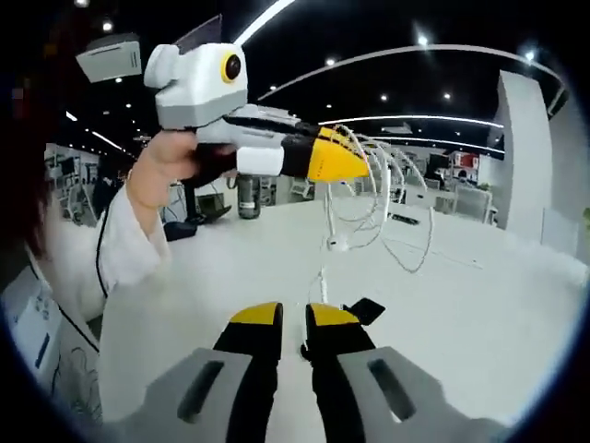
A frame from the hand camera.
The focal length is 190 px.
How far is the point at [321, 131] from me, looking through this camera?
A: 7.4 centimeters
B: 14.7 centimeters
B
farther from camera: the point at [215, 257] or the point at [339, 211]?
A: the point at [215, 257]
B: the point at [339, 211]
B
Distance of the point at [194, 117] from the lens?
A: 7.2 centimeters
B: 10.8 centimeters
B
